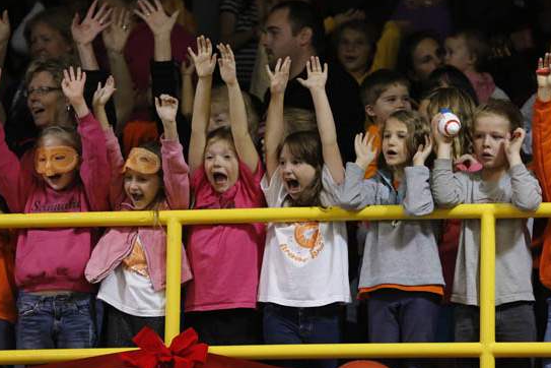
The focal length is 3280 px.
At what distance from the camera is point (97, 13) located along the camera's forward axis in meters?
17.7

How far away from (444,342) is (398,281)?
0.68 m

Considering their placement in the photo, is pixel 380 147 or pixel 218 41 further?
pixel 218 41

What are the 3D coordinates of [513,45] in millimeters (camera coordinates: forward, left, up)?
(19402, -1411, 820)

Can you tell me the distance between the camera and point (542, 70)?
15.0m

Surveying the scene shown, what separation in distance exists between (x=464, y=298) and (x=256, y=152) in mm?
1394

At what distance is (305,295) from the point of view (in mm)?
15039

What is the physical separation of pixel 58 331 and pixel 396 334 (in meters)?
1.63

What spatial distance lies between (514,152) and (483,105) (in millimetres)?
717

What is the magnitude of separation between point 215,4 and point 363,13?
8.51 feet

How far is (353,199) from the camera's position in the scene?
48.6 ft

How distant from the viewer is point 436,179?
14724mm

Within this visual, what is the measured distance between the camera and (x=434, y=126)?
592 inches

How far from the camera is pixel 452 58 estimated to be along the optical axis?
18.4 meters

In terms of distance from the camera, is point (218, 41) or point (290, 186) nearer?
point (290, 186)

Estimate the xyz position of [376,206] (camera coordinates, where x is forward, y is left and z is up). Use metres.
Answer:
(14.87, -0.46, -0.10)

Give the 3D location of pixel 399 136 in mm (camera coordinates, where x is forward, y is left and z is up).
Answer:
(15194, -574, 219)

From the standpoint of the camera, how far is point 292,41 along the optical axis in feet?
58.6

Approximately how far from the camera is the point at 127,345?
15.4m

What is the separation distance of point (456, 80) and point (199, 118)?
1.91 meters
